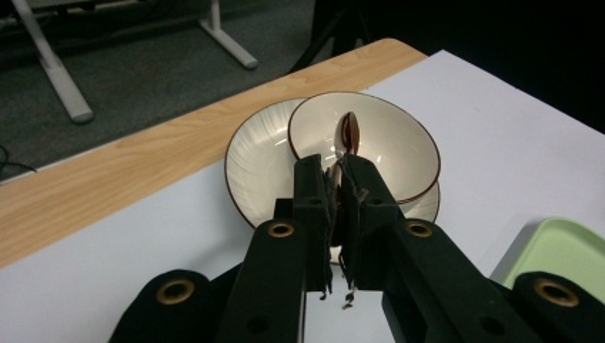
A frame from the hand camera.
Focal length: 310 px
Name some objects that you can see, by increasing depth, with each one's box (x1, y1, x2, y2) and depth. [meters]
1. white bowl: [288, 91, 441, 203], 0.247 m
2. white bowl: [330, 182, 441, 264], 0.248 m
3. light green tray: [504, 217, 605, 303], 0.274 m
4. white plate: [224, 99, 439, 229], 0.278 m

